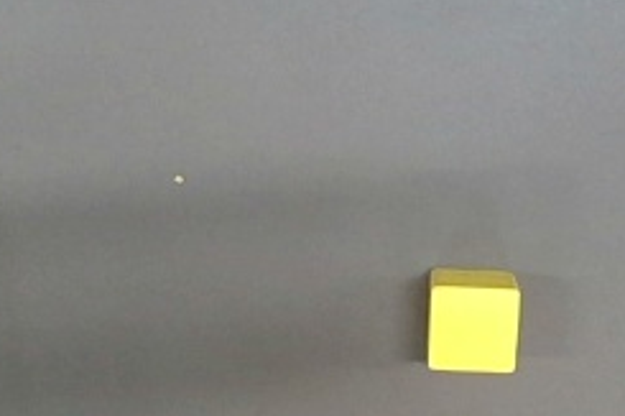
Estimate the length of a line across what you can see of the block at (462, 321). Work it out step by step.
Physical span ≈ 5.2 cm
Edges: (427, 321), (521, 321)
Span in the image = 521 - 427 = 94 px
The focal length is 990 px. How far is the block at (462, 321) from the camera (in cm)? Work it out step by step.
Distance = focal length × physical span / span in the image = 990 × 5.2 / 94 = 54.8 cm
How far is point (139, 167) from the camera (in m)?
0.58
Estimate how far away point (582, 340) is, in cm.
59.8
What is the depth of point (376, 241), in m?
0.59
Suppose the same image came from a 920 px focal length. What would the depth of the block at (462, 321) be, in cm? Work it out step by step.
Distance = focal length × physical span / span in the image = 920 × 5.2 / 94 = 50.9 cm
